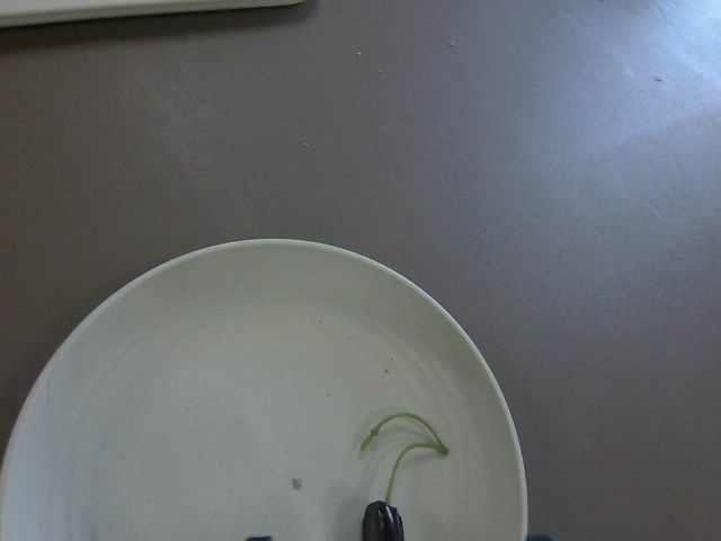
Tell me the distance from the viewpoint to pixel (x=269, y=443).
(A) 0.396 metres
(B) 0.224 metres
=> B
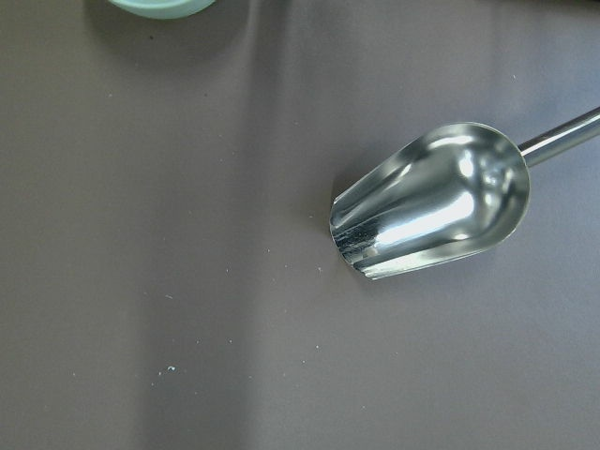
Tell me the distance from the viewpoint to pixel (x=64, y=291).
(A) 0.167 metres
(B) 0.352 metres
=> B
